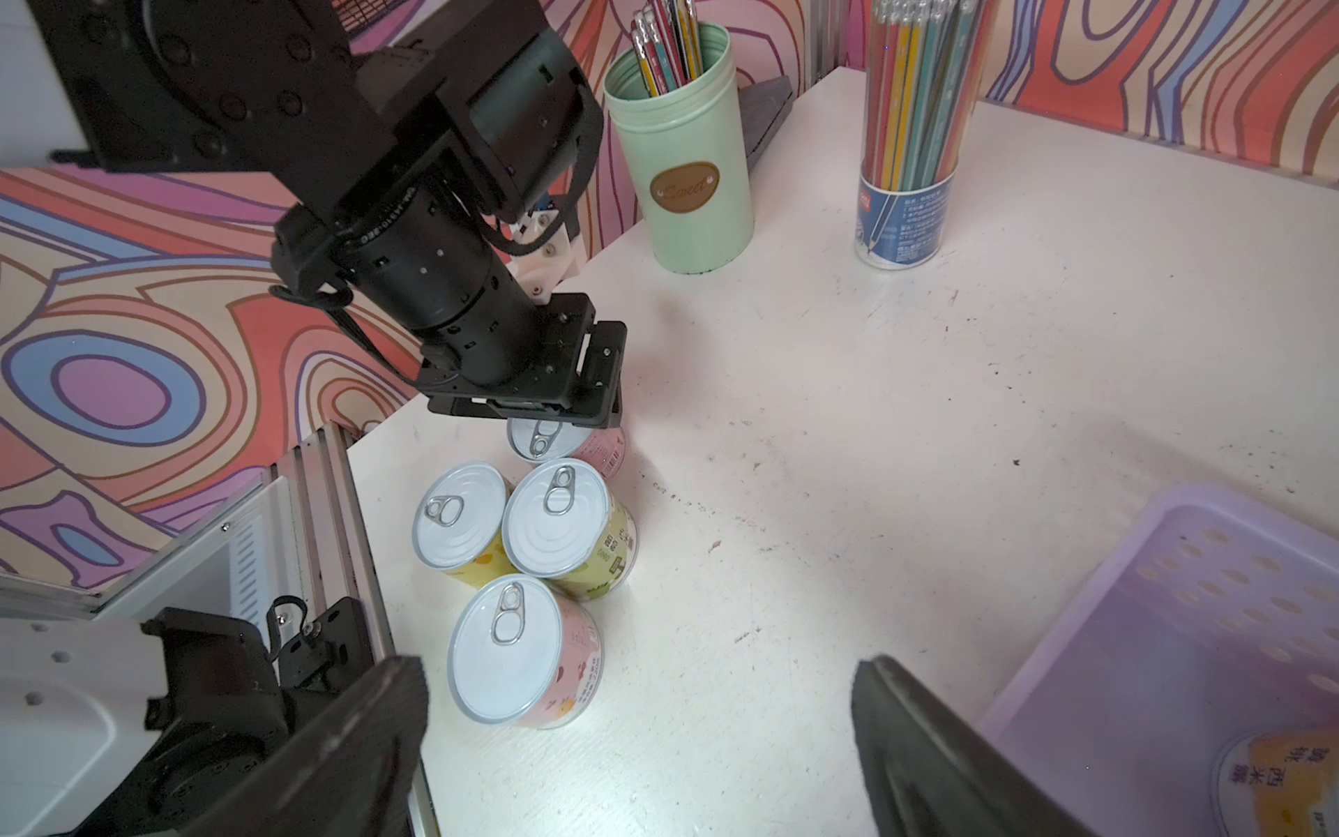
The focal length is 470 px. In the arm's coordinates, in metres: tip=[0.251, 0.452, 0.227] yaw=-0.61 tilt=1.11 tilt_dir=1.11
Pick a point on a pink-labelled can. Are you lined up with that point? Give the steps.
Pink-labelled can: pixel (527, 652)
Where the gripper would land if it went straight down: (751, 745)
Error right in the image ≈ -0.114 m
Error up in the image ≈ 0.037 m
Image right, in the arm's axes = (cos(yaw), sin(yaw)) = (cos(-0.61), sin(-0.61)) = (0.820, -0.573)
Image up, in the arm's axes = (-sin(yaw), cos(yaw)) = (0.573, 0.820)
Move = error right × image right + error up × image up = -0.114 × (0.820, -0.573) + 0.037 × (0.573, 0.820) = (-0.072, 0.096) m
New position = tip + move = (0.251, 0.452) + (-0.072, 0.096) = (0.179, 0.548) m
Distance to move = √((-0.072)² + 0.096²) = 0.120 m
Lined up (within 0.02 m)? 0.120 ≥ 0.02, so no
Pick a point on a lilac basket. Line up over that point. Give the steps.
Lilac basket: pixel (1188, 655)
Where the gripper would land if it went straight down: (751, 745)
Error right in the image ≈ 0.215 m
Error up in the image ≈ 0.034 m
Image right, in the arm's axes = (cos(yaw), sin(yaw)) = (cos(-0.61), sin(-0.61)) = (0.820, -0.573)
Image up, in the arm's axes = (-sin(yaw), cos(yaw)) = (0.573, 0.820)
Move = error right × image right + error up × image up = 0.215 × (0.820, -0.573) + 0.034 × (0.573, 0.820) = (0.196, -0.095) m
New position = tip + move = (0.251, 0.452) + (0.196, -0.095) = (0.447, 0.357) m
Distance to move = √(0.196² + (-0.095)²) = 0.218 m
Lined up to begin with (within 0.02 m)? 0.218 ≥ 0.02, so no
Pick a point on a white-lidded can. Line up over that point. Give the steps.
White-lidded can: pixel (569, 530)
Where the gripper would land if it went straight down: (751, 745)
Error right in the image ≈ -0.095 m
Error up in the image ≈ 0.103 m
Image right, in the arm's axes = (cos(yaw), sin(yaw)) = (cos(-0.61), sin(-0.61)) = (0.820, -0.573)
Image up, in the arm's axes = (-sin(yaw), cos(yaw)) = (0.573, 0.820)
Move = error right × image right + error up × image up = -0.095 × (0.820, -0.573) + 0.103 × (0.573, 0.820) = (-0.019, 0.139) m
New position = tip + move = (0.251, 0.452) + (-0.019, 0.139) = (0.232, 0.591) m
Distance to move = √((-0.019)² + 0.139²) = 0.140 m
Lined up to begin with (within 0.02 m)? 0.140 ≥ 0.02, so no
